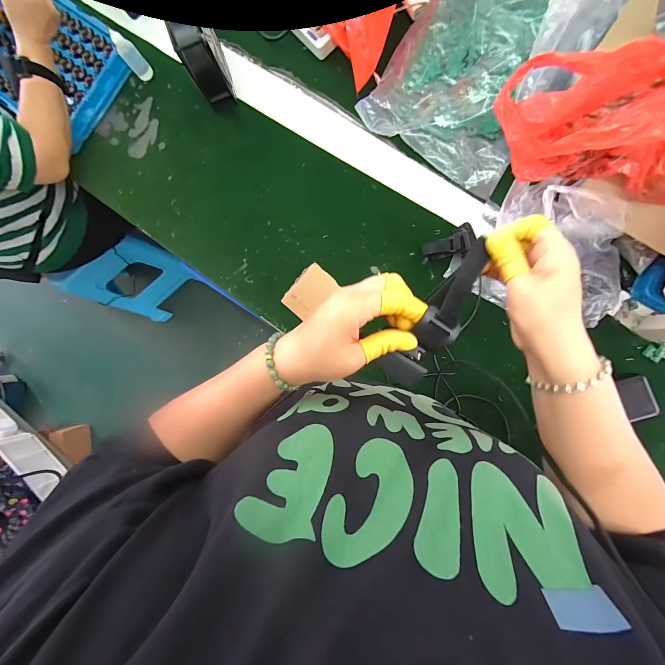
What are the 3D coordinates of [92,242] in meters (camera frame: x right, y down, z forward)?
(-0.708, -0.264, 0.881)

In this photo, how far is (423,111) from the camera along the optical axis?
58.6cm

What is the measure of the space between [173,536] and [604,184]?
67.0 centimetres

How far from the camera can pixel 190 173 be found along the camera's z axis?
2.185ft

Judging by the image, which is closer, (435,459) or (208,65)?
(435,459)

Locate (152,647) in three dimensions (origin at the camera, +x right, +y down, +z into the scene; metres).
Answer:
(-0.073, 0.127, 0.120)

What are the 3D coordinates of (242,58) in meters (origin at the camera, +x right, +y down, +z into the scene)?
(-0.197, -0.602, 0.657)

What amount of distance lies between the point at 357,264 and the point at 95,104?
2.305ft

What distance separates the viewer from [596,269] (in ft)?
1.62

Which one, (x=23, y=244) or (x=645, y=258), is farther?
(x=23, y=244)

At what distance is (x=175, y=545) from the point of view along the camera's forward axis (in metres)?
0.16

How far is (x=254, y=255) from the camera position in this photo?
0.63 meters

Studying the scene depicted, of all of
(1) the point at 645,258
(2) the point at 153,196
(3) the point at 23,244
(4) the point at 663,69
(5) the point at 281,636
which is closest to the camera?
(5) the point at 281,636

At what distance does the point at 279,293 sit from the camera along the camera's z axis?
2.037ft

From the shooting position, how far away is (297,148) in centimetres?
62.7

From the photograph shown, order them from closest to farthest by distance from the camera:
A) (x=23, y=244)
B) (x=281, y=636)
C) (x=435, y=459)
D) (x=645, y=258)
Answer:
(x=281, y=636), (x=435, y=459), (x=645, y=258), (x=23, y=244)

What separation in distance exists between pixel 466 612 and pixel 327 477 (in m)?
0.10

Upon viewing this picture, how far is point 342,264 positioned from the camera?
60.4 centimetres

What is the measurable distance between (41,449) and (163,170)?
1.24 m

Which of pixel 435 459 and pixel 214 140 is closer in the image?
pixel 435 459

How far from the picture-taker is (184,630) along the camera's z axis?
0.13 m

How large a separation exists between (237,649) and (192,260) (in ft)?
2.15

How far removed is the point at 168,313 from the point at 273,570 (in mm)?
1506
